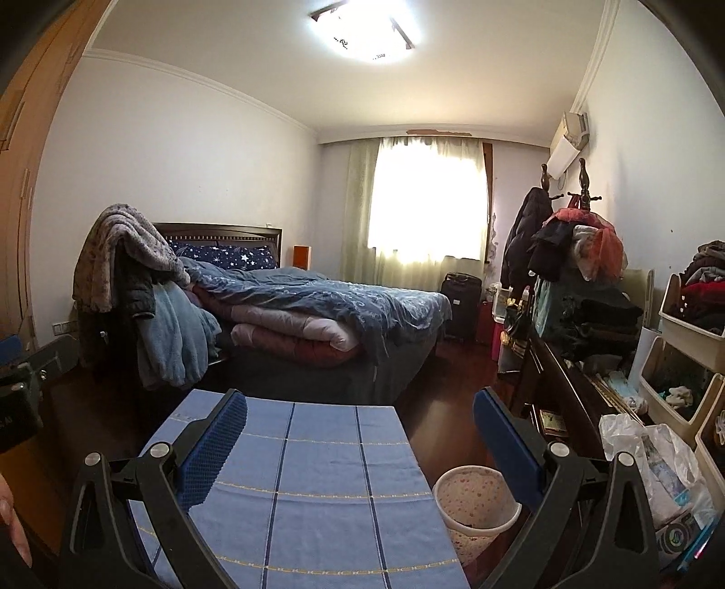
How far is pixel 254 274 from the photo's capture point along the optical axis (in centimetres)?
232.9

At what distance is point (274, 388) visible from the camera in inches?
39.26

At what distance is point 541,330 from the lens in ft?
3.510

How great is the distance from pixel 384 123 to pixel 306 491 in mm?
3831

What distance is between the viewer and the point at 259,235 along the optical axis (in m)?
2.970

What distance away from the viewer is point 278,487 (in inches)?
15.97

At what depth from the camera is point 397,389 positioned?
138.1 cm

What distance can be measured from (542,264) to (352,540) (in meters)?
1.149

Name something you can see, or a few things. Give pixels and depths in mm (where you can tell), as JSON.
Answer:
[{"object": "plastic bag", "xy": [653, 458]}, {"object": "speckled waste bin", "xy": [476, 503], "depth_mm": 576}]

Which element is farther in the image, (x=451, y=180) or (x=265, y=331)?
(x=451, y=180)

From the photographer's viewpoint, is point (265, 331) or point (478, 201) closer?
point (265, 331)

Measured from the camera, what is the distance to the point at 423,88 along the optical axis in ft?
6.603

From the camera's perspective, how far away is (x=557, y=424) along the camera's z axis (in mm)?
808

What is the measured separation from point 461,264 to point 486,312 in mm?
686

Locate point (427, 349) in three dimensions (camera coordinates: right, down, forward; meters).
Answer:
(0.490, 0.273, 1.932)

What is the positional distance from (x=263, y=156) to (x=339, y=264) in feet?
5.843

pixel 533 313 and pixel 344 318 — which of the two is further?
pixel 533 313

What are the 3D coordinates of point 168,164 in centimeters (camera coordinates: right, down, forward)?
(-165.6, -127.4, 174.5)
